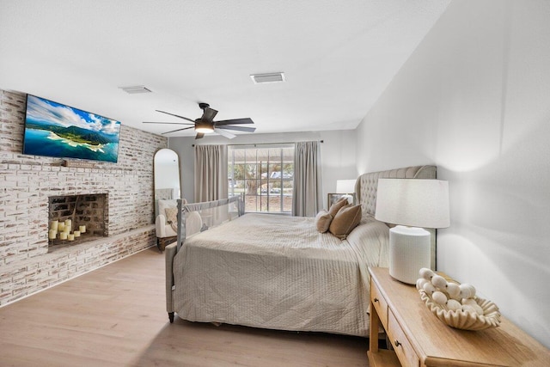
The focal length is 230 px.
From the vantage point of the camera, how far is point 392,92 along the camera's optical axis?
8.09 ft

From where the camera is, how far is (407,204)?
123 cm

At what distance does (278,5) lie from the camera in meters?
1.41

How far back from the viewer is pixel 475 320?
84 cm

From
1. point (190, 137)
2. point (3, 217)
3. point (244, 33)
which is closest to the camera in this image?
point (244, 33)

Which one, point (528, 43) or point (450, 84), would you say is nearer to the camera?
point (528, 43)

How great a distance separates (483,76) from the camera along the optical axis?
1.16m

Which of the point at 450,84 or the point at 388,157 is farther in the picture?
the point at 388,157

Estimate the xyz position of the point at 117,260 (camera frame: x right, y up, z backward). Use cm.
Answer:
(-260, -128, -382)

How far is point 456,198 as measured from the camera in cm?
137

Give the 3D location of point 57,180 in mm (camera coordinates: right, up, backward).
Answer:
(-2981, 35, -3162)

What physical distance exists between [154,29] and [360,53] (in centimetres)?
160

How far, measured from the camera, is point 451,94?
1.43m

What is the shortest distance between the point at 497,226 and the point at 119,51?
2.77 meters

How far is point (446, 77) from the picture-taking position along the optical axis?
1479 millimetres

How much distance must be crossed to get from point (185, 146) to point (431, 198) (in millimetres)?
5302

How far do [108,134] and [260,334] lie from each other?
3908mm

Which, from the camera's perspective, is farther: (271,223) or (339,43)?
(271,223)

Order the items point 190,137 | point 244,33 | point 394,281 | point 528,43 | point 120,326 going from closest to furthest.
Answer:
point 528,43 < point 394,281 < point 244,33 < point 120,326 < point 190,137

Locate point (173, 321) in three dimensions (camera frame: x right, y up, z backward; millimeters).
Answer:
(-963, -1300, -2186)

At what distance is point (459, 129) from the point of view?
4.45 ft

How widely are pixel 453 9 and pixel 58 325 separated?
3933mm

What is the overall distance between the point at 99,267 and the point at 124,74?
9.52 ft
